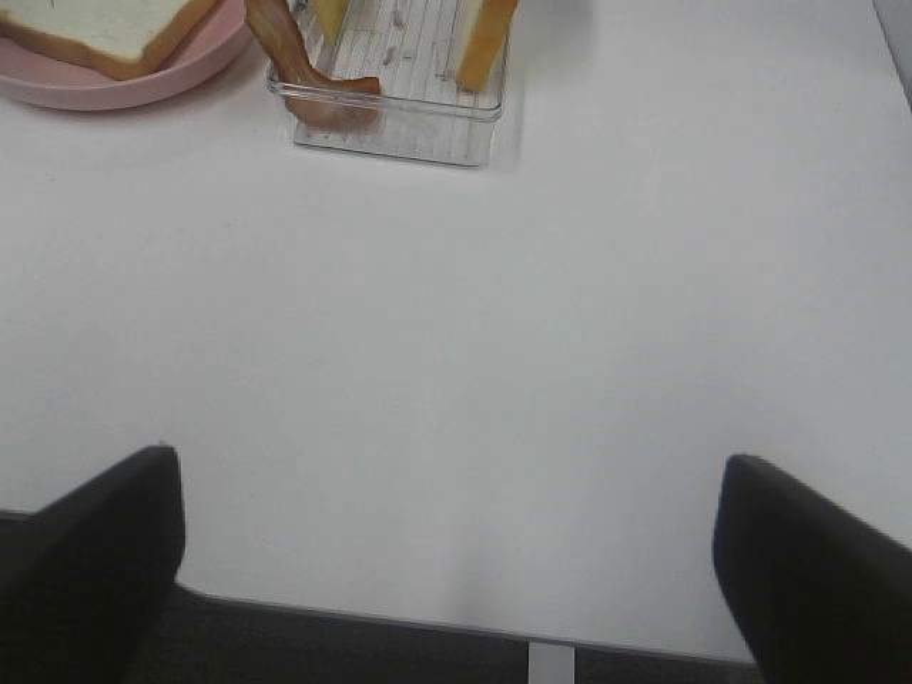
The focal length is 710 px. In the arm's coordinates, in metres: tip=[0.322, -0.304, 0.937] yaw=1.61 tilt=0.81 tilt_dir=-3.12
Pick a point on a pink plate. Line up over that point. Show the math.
Pink plate: pixel (36, 79)
Going straight down, the gripper lands at: (434, 594)
Offset right in the picture ≈ -0.244 m
Offset up in the picture ≈ 0.293 m
Picture right, in the arm's axes = (cos(yaw), sin(yaw)) = (cos(1.61), sin(1.61)) = (-0.039, 0.999)
Picture up, in the arm's axes = (-sin(yaw), cos(yaw)) = (-0.999, -0.039)
Move = offset right × picture right + offset up × picture up = -0.244 × (-0.039, 0.999) + 0.293 × (-0.999, -0.039) = (-0.283, -0.255) m
Target = tip + move = (0.322, -0.304) + (-0.283, -0.255) = (0.039, -0.559) m
Length of the move = √((-0.283)² + (-0.255)²) = 0.381 m
Already lined up (within 0.02 m)? 0.381 ≥ 0.02, so no
